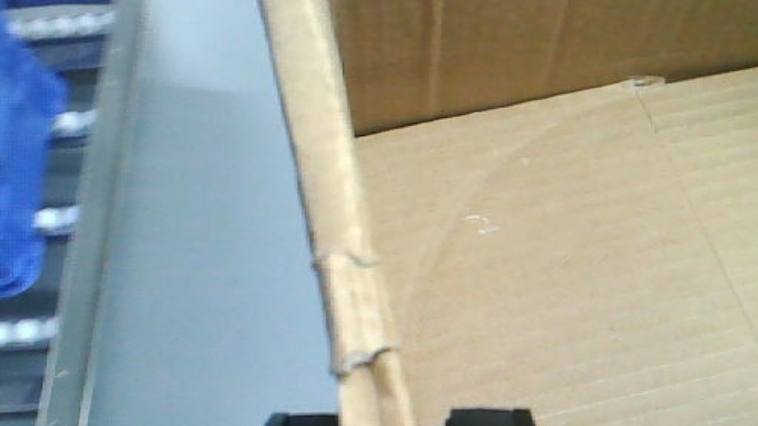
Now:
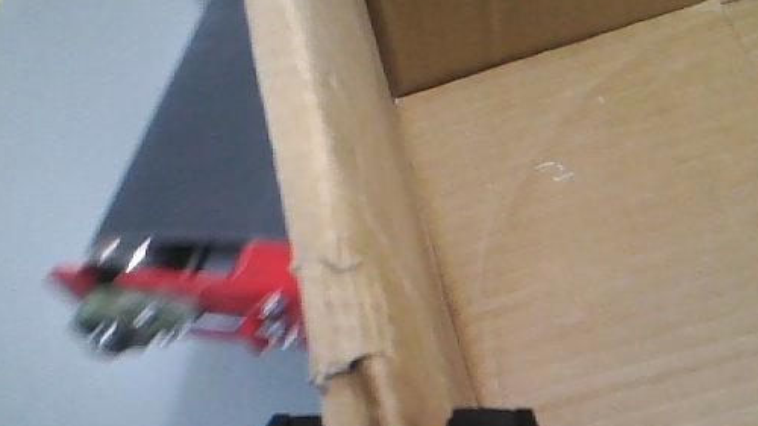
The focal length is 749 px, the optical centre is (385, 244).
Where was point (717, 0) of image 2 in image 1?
[632, 82]
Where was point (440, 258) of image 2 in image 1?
hidden
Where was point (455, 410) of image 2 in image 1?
on the gripper
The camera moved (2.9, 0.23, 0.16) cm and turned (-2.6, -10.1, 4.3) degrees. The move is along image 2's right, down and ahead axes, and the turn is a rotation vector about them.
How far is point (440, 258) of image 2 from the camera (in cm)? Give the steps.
Match in image 1: hidden, so can't triangulate
Depth by eye ~ 30.7 cm
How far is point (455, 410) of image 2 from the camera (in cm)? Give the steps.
Match in image 1: it moves with the camera, so can't triangulate
Depth by eye ~ 11.2 cm
